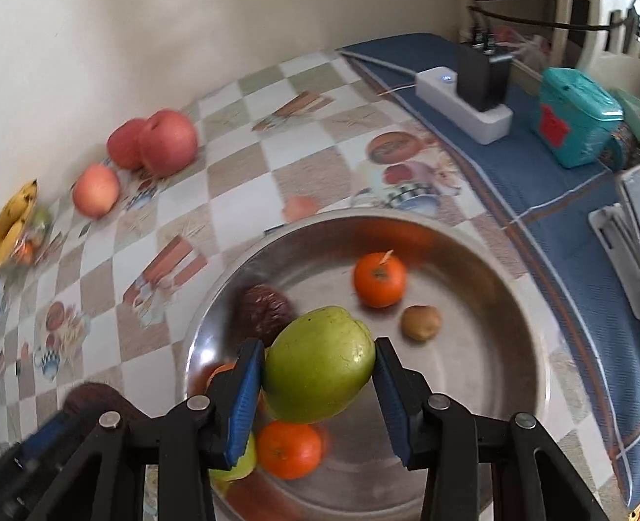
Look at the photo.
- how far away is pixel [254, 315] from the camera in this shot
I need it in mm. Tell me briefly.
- Close to 191 millimeters.
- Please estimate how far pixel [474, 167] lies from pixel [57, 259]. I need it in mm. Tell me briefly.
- Estimated: 526 millimeters.
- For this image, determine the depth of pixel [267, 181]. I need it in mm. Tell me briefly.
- 266 millimeters or so.
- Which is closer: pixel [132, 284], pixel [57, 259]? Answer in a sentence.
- That would be pixel [132, 284].
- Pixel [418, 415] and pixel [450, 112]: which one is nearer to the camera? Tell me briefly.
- pixel [418, 415]
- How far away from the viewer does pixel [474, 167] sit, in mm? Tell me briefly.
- Approximately 228 millimeters.
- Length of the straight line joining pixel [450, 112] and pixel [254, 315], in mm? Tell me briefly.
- ~275 millimeters
